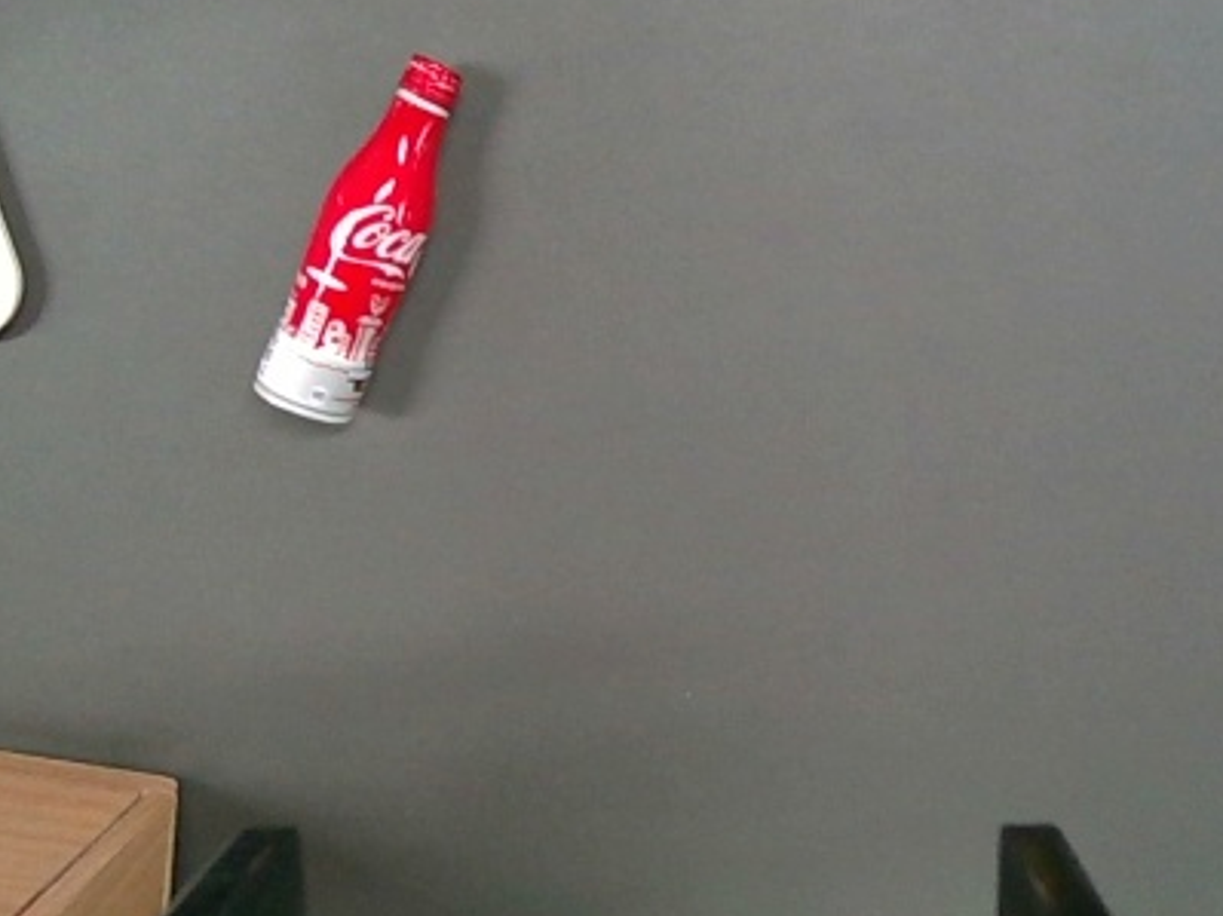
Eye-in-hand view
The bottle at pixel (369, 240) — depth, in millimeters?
roughly 575 millimeters
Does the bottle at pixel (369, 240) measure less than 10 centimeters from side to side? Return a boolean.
true
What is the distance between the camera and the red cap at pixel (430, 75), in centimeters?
roughly 56.9 centimeters
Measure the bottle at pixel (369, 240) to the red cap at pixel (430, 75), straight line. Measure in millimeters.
roughly 85 millimeters
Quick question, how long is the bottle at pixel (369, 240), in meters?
roughly 0.188 meters
